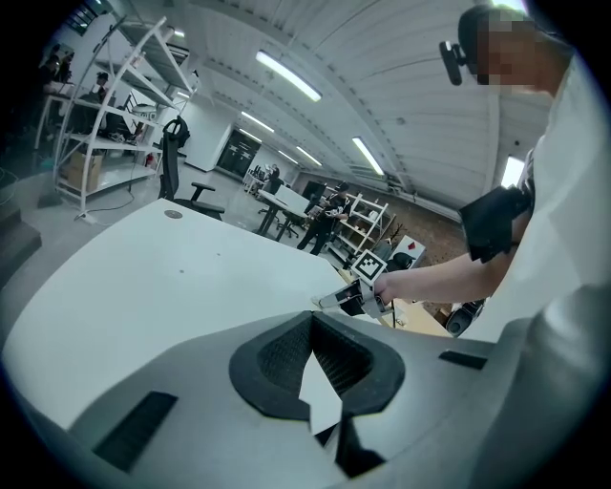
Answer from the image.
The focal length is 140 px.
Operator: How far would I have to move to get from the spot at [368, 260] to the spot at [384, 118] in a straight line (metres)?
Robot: About 2.8 m
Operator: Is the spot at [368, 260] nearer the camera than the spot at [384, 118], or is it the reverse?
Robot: The spot at [368, 260]
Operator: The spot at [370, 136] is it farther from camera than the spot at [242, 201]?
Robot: No
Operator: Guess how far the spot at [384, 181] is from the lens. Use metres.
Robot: About 3.7 m
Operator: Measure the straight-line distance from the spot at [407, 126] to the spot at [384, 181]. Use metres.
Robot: About 2.1 m
